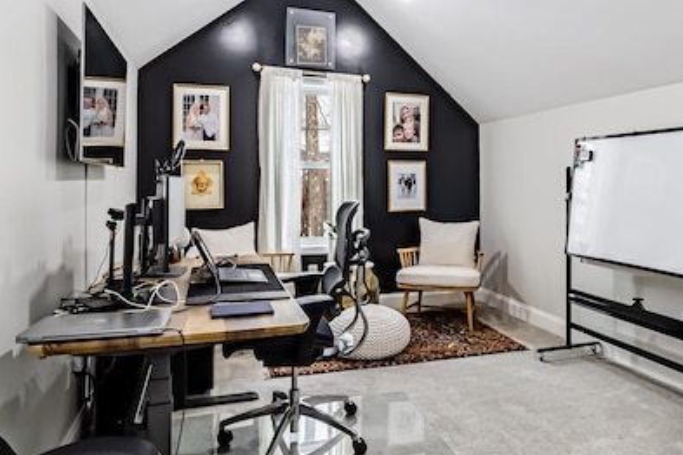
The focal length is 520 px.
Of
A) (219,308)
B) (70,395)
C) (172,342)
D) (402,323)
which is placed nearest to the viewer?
(172,342)

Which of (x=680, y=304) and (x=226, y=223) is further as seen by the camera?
(x=226, y=223)

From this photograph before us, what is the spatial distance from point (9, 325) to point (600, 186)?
127 inches

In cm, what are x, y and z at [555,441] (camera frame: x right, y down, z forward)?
(105, 104, 254)

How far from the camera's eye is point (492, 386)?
10.6 ft

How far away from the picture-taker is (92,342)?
154 centimetres

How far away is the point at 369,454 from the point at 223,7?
12.0 ft

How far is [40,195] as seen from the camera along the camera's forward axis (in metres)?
2.03

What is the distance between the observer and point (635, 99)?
3393 mm

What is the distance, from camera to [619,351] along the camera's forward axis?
3.59 metres

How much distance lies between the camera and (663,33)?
279 cm

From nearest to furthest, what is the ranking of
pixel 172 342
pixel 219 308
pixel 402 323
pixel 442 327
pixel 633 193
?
1. pixel 172 342
2. pixel 219 308
3. pixel 633 193
4. pixel 402 323
5. pixel 442 327

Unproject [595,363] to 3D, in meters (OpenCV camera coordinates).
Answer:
(1.79, 0.95, 3.58)

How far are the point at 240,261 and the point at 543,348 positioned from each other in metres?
2.31

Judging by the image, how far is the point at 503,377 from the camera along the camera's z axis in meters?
3.37

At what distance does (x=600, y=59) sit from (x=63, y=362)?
11.6 feet

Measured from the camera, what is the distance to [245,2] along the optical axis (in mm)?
4767

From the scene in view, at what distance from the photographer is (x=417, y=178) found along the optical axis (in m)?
5.29

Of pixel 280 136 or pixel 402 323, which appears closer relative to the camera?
pixel 402 323

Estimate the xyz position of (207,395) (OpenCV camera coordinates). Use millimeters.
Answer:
(-771, 976, 3241)

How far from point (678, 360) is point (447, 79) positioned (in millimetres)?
3162

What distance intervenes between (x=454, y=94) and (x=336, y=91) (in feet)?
4.09

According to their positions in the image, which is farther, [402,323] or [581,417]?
[402,323]
